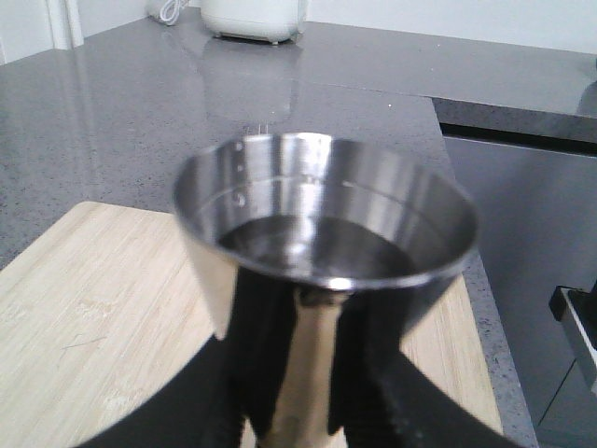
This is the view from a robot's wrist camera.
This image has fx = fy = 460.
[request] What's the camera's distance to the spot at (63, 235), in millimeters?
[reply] About 305 mm.
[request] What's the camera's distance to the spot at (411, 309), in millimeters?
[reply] About 75 mm.
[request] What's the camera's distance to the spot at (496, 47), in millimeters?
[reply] About 1145 mm.
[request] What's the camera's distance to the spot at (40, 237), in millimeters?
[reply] About 301 mm.
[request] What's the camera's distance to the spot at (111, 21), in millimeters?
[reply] About 940 mm.
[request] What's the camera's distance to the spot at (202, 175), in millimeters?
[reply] About 103 mm.
